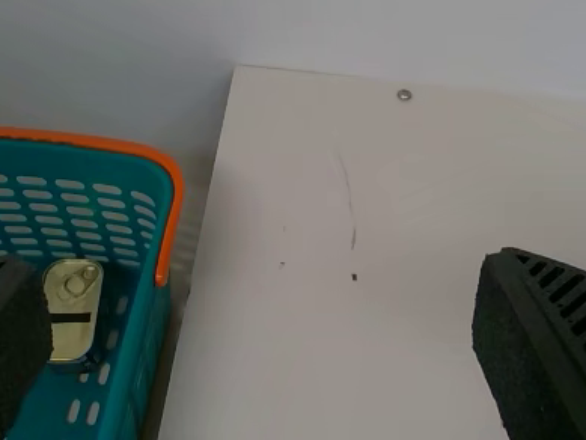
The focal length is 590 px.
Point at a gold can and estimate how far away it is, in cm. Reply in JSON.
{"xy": [73, 308], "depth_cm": 53.8}
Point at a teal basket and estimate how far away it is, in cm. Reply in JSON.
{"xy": [145, 302], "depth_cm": 37.7}
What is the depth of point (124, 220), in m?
0.531
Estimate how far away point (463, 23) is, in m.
0.532
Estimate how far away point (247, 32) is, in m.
0.560
